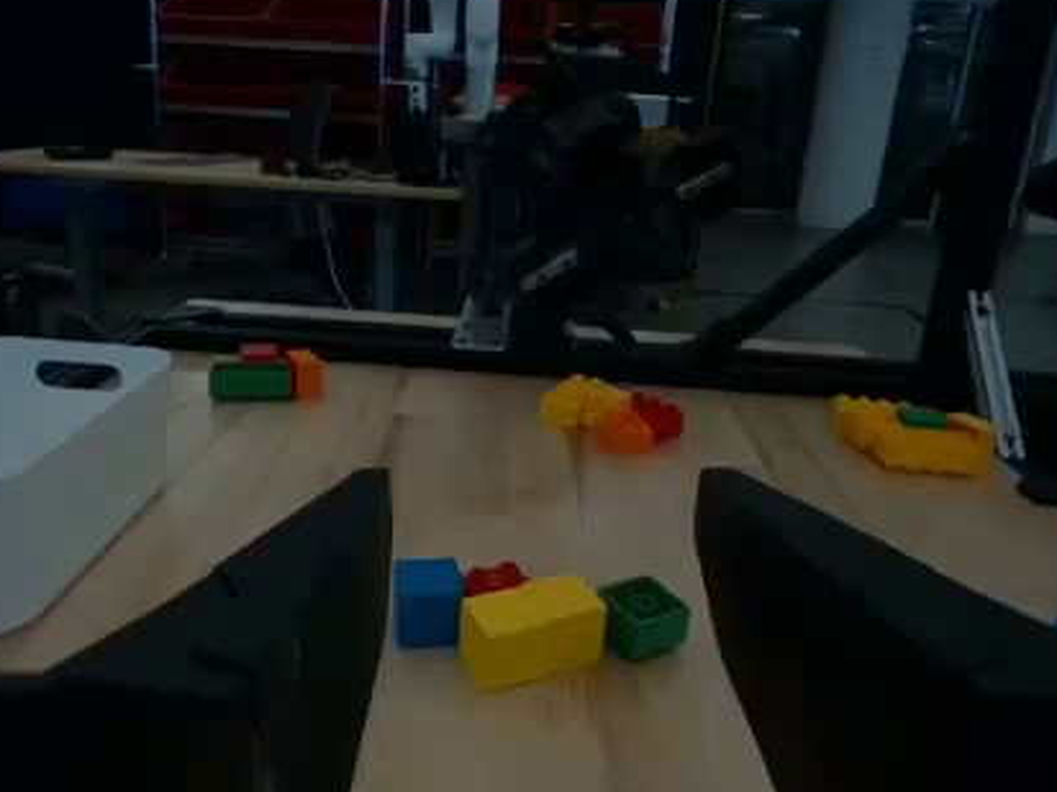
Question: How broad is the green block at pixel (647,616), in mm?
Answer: That'd be about 38mm.

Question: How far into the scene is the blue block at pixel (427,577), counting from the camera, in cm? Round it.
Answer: Maybe 39cm.

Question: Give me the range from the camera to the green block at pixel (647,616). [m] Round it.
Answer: It's about 0.38m away.

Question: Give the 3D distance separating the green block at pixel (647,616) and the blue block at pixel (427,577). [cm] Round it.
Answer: It comes to 10cm.

